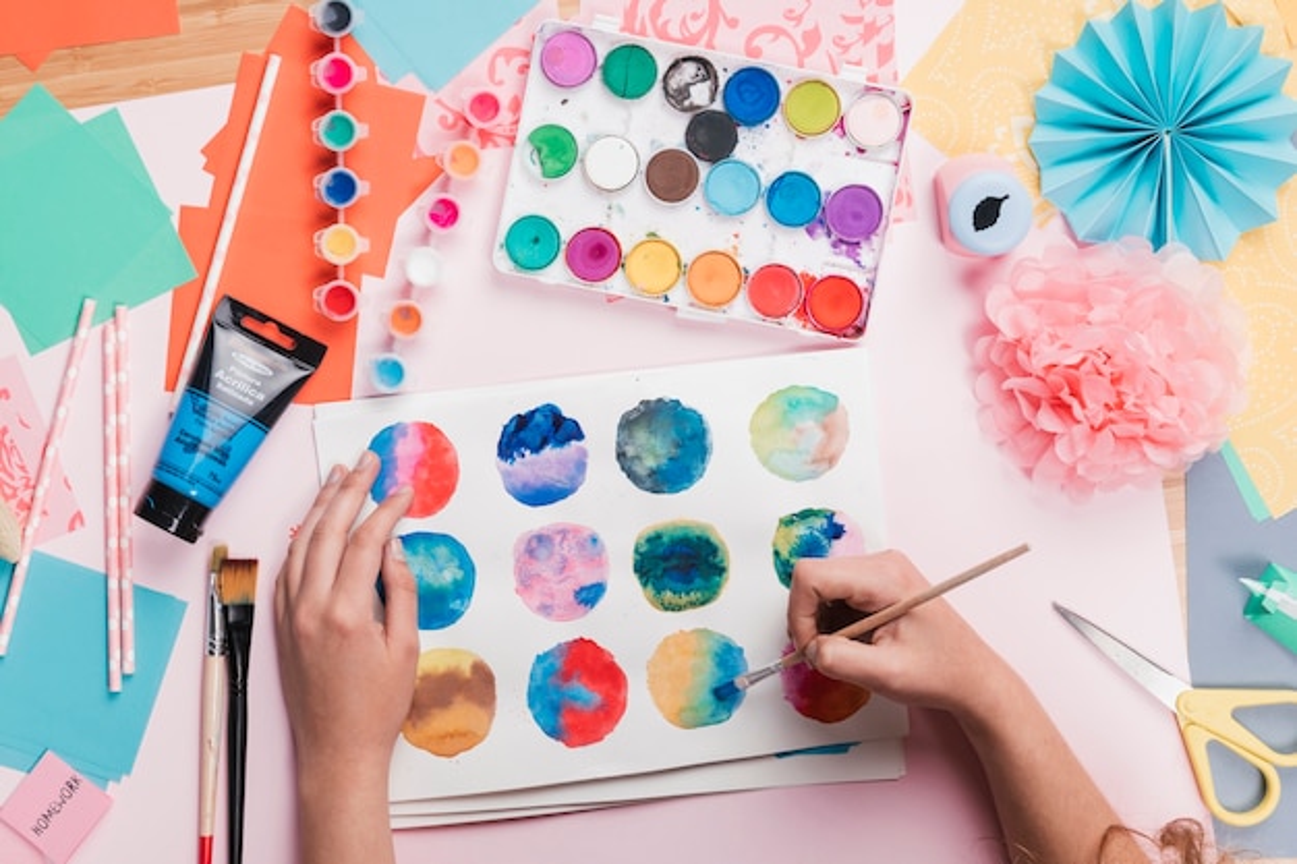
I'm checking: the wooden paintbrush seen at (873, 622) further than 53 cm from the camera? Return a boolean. true
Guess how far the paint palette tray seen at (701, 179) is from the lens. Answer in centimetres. 100
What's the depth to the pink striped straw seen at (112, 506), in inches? 39
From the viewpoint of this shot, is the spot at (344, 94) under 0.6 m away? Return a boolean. false
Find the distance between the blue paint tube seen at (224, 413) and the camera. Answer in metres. 0.99
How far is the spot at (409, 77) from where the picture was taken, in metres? 1.01
